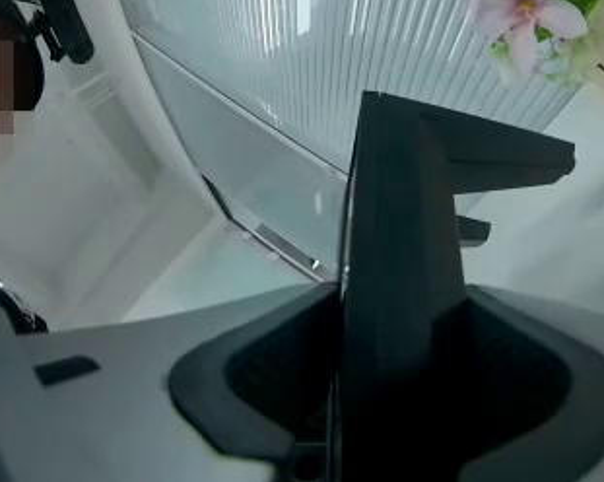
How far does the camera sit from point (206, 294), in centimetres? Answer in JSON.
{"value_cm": 278.9}
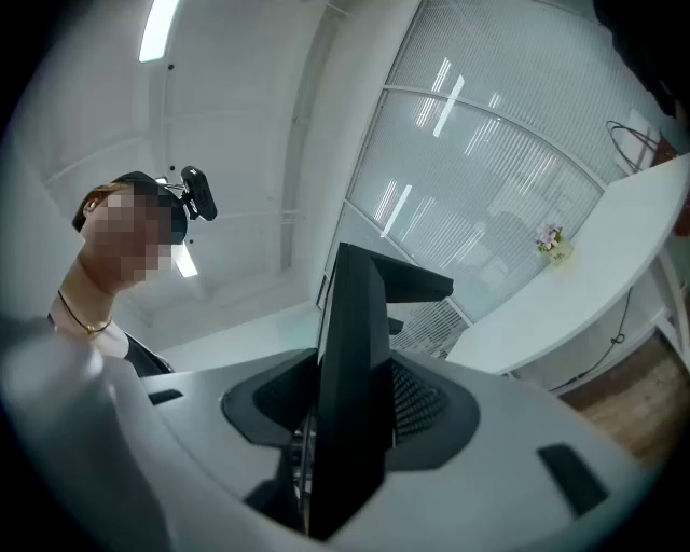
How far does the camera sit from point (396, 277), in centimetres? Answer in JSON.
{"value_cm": 13.0}
